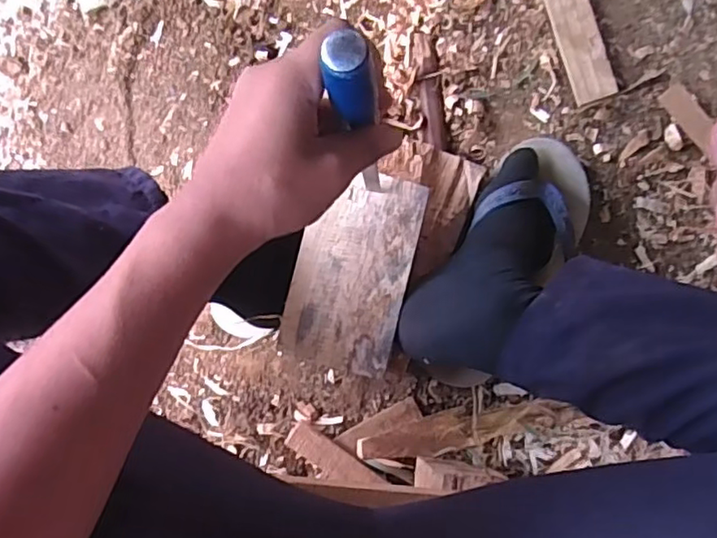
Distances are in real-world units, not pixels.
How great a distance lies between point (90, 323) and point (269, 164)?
0.340ft

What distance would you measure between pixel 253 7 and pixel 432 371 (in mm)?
415

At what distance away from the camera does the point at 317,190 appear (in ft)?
0.972

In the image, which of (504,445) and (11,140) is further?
(11,140)

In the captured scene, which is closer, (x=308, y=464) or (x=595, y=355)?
(x=595, y=355)

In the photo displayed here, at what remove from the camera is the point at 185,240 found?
27.0 centimetres

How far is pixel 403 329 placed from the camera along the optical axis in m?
0.486

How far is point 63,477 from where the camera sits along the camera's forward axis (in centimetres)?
23.2

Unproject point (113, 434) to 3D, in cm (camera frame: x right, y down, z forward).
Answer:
(-10.3, 6.9, 25.7)

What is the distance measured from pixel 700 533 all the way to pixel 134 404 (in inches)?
10.88

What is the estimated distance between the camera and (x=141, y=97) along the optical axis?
657 mm

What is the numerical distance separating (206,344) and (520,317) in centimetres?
31.8

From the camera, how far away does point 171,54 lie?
2.114 ft

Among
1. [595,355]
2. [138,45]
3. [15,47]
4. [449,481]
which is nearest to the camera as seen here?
[595,355]

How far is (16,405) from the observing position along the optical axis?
231 mm

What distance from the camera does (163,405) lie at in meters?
0.601

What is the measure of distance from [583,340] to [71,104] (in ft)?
1.923

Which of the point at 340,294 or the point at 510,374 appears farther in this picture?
the point at 340,294

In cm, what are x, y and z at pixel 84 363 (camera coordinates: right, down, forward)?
(-10.8, 3.7, 24.2)

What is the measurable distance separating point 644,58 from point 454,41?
188 millimetres

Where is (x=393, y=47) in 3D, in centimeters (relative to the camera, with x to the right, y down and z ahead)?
(3.5, -22.2, 61.3)

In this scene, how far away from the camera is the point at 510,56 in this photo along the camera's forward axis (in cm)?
61.2

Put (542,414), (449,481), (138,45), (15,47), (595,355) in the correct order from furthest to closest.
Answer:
(15,47) > (138,45) > (542,414) > (449,481) > (595,355)
